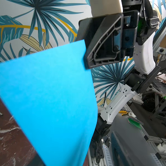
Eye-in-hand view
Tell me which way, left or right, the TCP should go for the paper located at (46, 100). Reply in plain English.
In the photo, the paper located at (46, 100) is found to the left of the gripper.
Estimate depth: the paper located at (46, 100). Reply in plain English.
The z-distance from the camera to the paper located at (46, 100) is 55 mm.
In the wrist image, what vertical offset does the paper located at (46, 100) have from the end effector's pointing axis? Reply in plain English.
In the gripper frame, the vertical correction needed to align with the paper located at (46, 100) is 54 mm up.
